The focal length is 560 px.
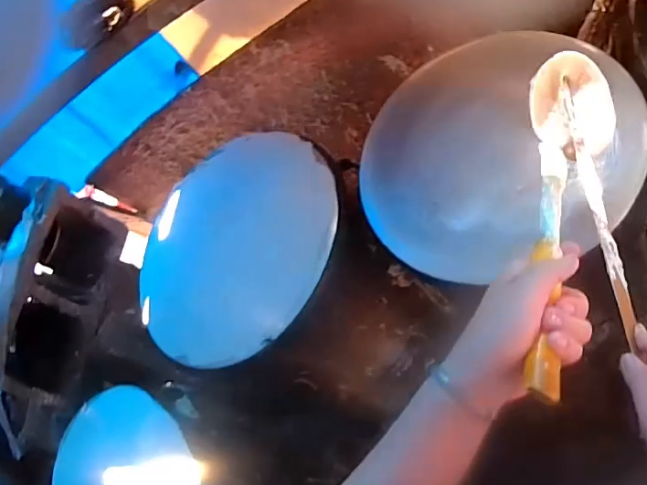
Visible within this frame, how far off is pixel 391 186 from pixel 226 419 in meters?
0.44

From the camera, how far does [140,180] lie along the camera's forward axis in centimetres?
111.1

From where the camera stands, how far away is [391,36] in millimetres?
950

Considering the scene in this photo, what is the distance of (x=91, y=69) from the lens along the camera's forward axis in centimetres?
83.6

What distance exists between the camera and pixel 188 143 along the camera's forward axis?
108.3 centimetres

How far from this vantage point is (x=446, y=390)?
0.34 metres

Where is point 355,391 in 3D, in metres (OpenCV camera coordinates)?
(0.043, 0.231, 0.866)

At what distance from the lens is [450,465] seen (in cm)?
33.5

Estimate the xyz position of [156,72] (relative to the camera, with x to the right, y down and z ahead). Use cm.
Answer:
(-31.9, -29.3, 96.1)

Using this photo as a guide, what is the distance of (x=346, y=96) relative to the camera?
106.2 cm

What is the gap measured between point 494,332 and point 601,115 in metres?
0.27

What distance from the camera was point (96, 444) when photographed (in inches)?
30.44

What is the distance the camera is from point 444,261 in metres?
0.63

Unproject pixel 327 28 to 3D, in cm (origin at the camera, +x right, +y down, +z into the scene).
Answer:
(-0.8, -36.2, 92.2)
